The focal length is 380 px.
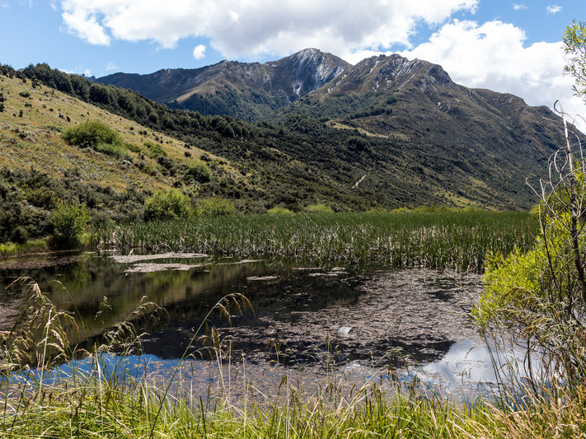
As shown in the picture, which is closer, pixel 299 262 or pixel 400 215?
pixel 299 262

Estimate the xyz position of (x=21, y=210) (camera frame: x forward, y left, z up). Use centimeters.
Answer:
(2482, 1792, 59)

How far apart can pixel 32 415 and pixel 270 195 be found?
5358 cm

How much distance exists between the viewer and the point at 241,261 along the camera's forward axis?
67.6 ft

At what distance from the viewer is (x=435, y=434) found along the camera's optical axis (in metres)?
3.02

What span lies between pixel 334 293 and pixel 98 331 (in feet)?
23.8

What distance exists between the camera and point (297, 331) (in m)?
8.96

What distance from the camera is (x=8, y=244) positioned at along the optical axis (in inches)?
911

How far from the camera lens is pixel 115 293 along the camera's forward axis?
44.3 ft

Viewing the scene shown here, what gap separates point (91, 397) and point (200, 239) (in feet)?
69.8

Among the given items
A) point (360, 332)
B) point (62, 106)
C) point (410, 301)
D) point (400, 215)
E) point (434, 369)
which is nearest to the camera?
point (434, 369)

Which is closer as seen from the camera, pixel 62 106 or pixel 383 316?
pixel 383 316

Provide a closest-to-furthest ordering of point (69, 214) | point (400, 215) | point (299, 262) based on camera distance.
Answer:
point (299, 262) < point (69, 214) < point (400, 215)

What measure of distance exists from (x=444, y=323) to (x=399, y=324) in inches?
44.8

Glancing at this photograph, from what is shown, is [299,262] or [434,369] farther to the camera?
[299,262]

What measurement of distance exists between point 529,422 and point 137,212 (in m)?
35.0

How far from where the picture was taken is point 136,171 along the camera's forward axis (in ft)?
168

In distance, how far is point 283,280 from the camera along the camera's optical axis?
15.6m

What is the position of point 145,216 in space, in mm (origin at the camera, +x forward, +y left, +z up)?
(33889, 13186, 288)

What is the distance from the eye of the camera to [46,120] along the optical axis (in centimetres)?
5606

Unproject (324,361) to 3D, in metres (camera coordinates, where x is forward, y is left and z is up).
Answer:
(7.04, -0.57, -2.61)

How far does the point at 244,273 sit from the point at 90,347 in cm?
995

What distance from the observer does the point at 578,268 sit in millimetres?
3902
